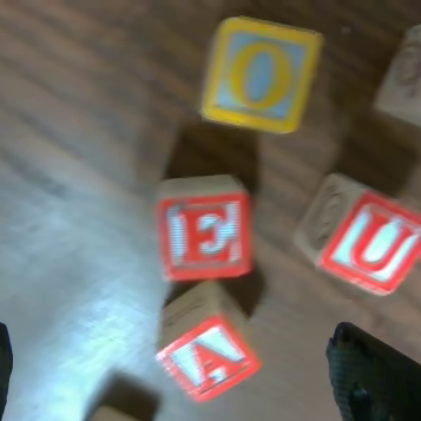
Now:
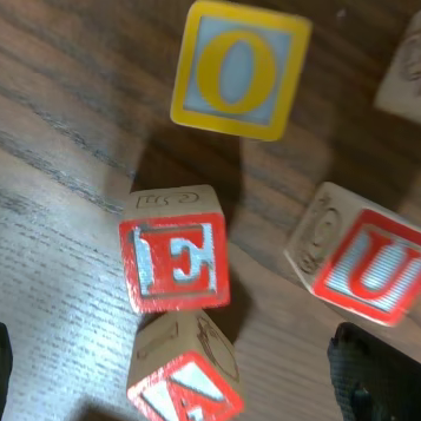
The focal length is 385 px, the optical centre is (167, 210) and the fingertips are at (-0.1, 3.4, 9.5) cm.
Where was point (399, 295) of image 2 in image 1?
[395, 267]
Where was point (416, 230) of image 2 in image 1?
[411, 210]
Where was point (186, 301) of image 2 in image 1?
[212, 271]
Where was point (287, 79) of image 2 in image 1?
[301, 82]
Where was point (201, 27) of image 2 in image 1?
[230, 40]
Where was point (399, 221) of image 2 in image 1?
[396, 203]
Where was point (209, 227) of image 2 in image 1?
[235, 205]
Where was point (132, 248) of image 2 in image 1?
[166, 224]
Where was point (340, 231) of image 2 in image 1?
[345, 210]
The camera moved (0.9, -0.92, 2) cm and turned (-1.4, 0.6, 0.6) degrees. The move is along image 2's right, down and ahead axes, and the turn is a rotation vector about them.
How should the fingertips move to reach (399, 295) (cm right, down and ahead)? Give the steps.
Same point in image 1: (395, 267)
Lens distortion: small
Corrected for the turn = (395, 267) rotated by (1.4, -0.6, -0.6) degrees = (389, 255)
Disparity in y = 255 - 295 = -40 px
Pixels from centre = 255 - 210 = 45 px
Depth = (focal length * move down - pixels from centre * move ahead) / disparity = (385 * (-0.92) - 45 * 2) / (-40) = (-354.2 - 90) / (-40) = -444.2 / (-40) = 11.1 cm
Right of the camera = (x - centre x) * depth / focal length = (399 - 167) * 11.1 / 385 = 6.7 cm
Down from the camera = (y - centre y) * depth / focal length = (295 - 210) * 11.1 / 385 = 2.5 cm
Offset = (right, down, depth) - fingertips = (6.7, 2.5, 11.1) - (-0.1, 3.4, 9.5) = (6.8, -0.9, 1.6) cm
Is that point where the fingertips would close? no
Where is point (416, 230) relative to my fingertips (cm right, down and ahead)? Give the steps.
Same point in image 1: (411, 210)
Lens distortion: small
Corrected for the turn = (411, 210) rotated by (1.4, -0.6, -0.6) degrees = (405, 198)
Disparity in y = 198 - 230 = -32 px
Pixels from centre = 198 - 210 = -12 px
Depth = (focal length * move down - pixels from centre * move ahead) / disparity = (385 * (-0.92) - (-12) * 2) / (-32) = (-354.2 - (-24)) / (-32) = -330.2 / (-32) = 10.3 cm
Right of the camera = (x - centre x) * depth / focal length = (416 - 167) * 10.3 / 385 = 6.7 cm
Down from the camera = (y - centre y) * depth / focal length = (230 - 210) * 10.3 / 385 = 0.5 cm
Offset = (right, down, depth) - fingertips = (6.7, 0.5, 10.3) - (-0.1, 3.4, 9.5) = (6.8, -2.9, 0.8) cm
Is that point where the fingertips would close? no
